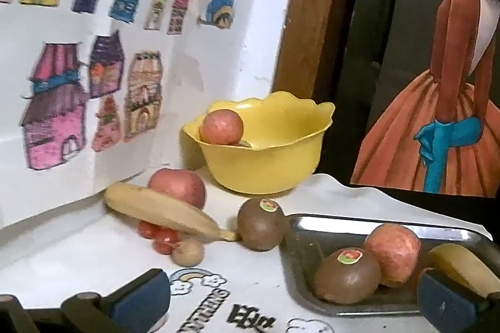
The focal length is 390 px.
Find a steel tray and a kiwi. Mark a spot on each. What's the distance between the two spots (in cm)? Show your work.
Steel tray: at (315, 237), depth ≈ 47.4 cm
Kiwi: at (263, 223), depth ≈ 40.5 cm
Offset across the image ≈ 6.4 cm
Depth offset = 47.4 - 40.5 = 6.9 cm
Straight-line distance = √(offset across the image² + depth offset²) = √(6.4² + 6.9²) = 9.4 cm
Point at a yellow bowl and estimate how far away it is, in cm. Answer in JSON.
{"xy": [286, 126], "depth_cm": 65.7}
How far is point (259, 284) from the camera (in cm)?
35.6
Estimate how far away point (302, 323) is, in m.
0.31
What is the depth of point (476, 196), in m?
1.20
